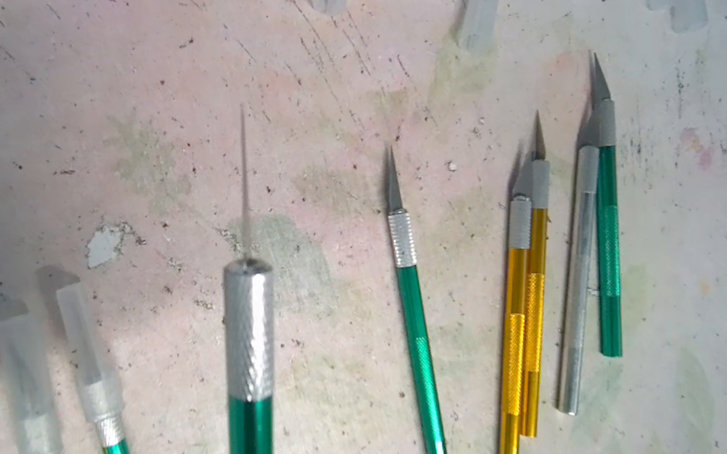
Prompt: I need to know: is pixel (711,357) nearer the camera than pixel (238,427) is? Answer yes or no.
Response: No

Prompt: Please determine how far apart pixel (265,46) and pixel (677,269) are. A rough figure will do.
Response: 24 centimetres

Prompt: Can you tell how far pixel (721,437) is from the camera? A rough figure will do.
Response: 32 centimetres

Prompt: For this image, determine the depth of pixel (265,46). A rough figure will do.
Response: 18 centimetres

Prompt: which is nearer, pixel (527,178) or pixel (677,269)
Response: Pixel (527,178)

